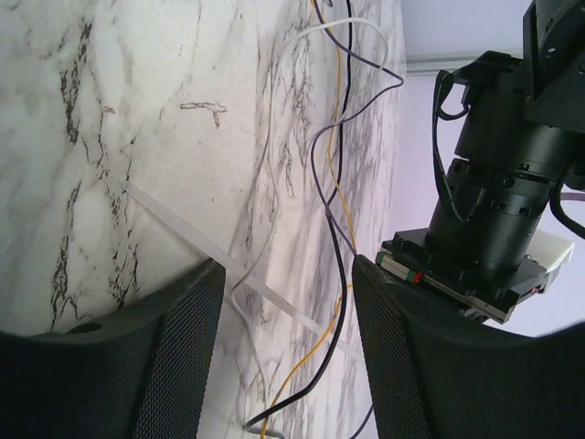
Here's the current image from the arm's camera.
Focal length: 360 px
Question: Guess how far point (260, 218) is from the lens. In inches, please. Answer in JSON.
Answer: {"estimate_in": 7.3}

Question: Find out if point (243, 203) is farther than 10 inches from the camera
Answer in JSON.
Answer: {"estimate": false}

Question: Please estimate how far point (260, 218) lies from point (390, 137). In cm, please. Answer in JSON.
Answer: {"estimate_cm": 45.2}

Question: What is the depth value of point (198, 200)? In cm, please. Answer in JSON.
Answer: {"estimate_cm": 13.8}

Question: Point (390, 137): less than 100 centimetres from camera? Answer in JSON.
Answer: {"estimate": true}

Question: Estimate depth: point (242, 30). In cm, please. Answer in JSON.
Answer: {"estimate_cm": 15.6}

